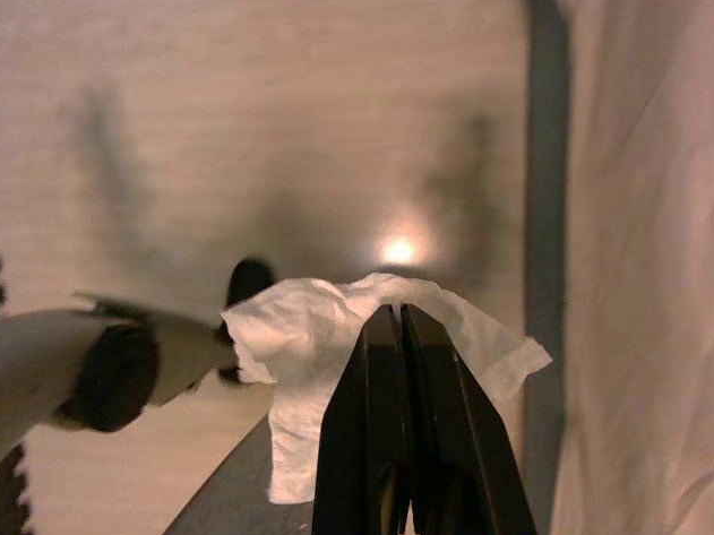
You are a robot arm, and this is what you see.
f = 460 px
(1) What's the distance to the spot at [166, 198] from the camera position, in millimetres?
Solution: 672 millimetres
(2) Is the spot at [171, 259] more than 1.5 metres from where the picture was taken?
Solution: No
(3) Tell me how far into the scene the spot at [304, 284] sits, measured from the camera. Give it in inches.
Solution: 5.2 inches
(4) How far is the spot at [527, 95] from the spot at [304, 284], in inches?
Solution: 21.4 inches
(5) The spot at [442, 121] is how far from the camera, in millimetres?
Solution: 601 millimetres
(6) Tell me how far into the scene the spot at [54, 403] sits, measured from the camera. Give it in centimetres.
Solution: 29.3 centimetres
